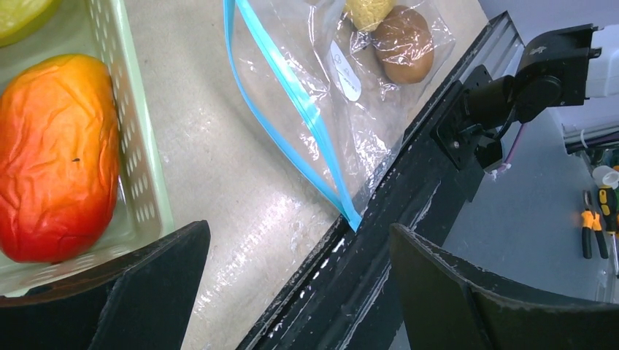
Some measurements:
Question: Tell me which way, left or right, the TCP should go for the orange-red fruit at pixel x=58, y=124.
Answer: left

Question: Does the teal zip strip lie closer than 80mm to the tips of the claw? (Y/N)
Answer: N

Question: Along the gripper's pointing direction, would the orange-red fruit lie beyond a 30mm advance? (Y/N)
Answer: Y

